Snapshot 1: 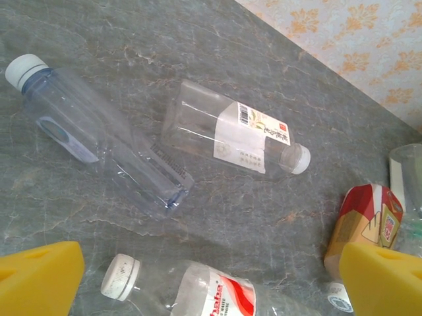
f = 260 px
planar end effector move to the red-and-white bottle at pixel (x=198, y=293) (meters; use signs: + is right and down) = [-0.01, +0.11]
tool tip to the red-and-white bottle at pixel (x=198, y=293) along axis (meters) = 0.07
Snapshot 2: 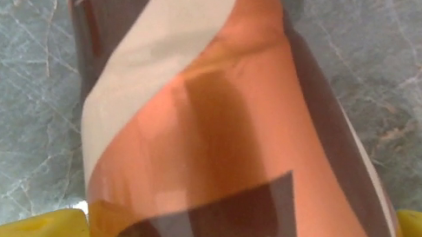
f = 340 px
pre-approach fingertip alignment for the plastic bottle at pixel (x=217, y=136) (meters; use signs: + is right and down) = [+0.00, -0.04]
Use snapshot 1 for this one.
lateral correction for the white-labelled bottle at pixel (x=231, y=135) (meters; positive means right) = +0.02
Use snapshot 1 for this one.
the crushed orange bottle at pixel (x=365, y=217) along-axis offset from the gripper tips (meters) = 0.21
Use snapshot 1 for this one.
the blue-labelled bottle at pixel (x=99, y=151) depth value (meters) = 0.21
